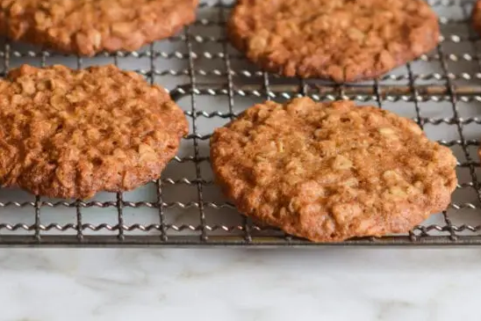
The distance from the camera to the golden brown cookie @ (332,170) is 54.6cm.
The distance from the camera to the point at (388,193) comes out to 53.5cm.
A straight line from the golden brown cookie @ (332,170) to the point at (388,193) would be 2.0cm long.
In the real scene, the point at (401,47) and the point at (311,136) are separated by 5.8cm, point to point.
Seen from the camera, the point at (311,136) lies at a depth of 56.0cm.
The distance from the camera to the point at (208,175) comes out to 56.1cm.
In camera coordinates, the point at (401,47) has a depth of 60.1cm.
